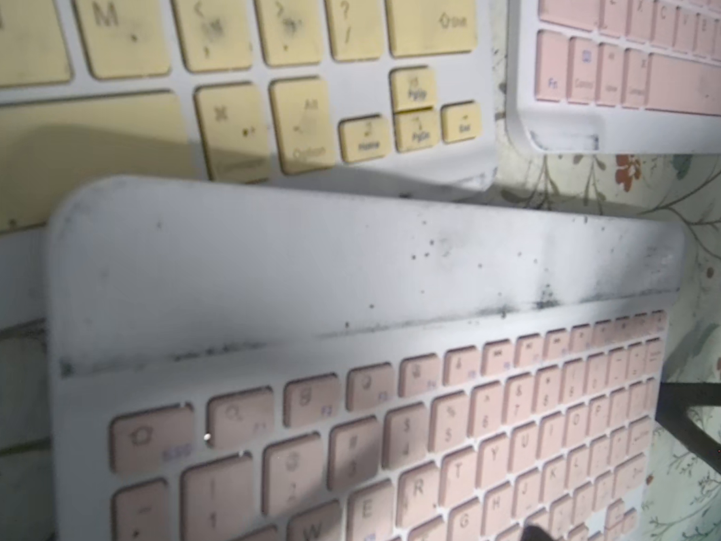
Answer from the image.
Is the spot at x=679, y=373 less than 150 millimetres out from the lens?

no

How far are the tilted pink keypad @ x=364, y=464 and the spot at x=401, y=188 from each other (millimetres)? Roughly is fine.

65

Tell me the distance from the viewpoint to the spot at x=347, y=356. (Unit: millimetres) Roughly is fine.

101

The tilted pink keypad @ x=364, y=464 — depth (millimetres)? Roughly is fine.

108

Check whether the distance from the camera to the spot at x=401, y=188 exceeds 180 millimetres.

no

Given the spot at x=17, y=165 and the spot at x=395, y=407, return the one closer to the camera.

spot at x=17, y=165

